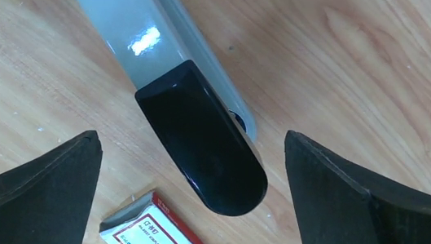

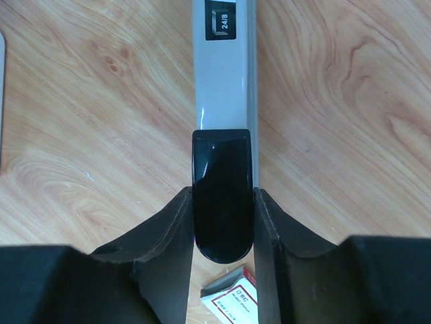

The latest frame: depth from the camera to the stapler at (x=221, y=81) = 13.2 cm
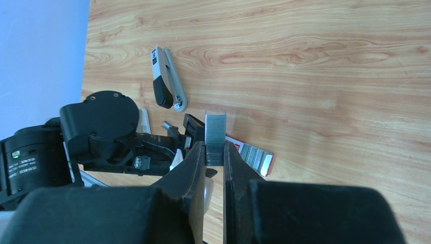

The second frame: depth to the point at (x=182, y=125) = 17.9 cm
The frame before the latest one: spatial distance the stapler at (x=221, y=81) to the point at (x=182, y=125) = 5.4 cm
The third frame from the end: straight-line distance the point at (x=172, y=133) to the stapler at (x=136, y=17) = 4.3 cm
